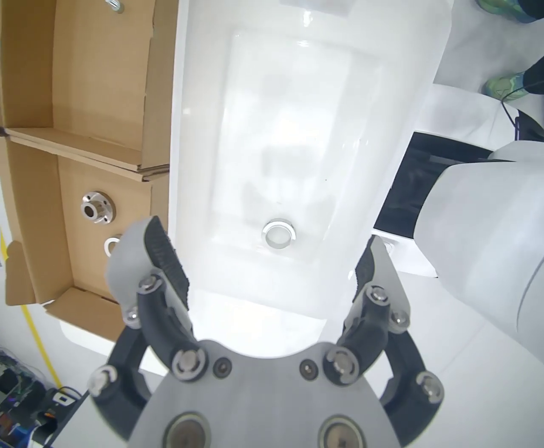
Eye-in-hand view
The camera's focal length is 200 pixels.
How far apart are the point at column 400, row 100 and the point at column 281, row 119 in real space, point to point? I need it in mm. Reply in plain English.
The 3D distance between the point at column 400, row 100 and the point at column 281, row 119 comes to 136 millimeters.
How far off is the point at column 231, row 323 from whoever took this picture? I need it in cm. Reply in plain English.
From the lens, the point at column 231, row 323 is about 38.3 centimeters away.
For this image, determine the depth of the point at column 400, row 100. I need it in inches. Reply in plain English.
The camera sees the point at column 400, row 100 at a depth of 8.7 inches.
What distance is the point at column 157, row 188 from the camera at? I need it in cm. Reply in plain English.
In camera coordinates, the point at column 157, row 188 has a depth of 25.3 centimeters.
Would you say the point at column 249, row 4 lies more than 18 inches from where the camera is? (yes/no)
no
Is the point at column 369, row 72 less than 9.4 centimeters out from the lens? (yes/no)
no
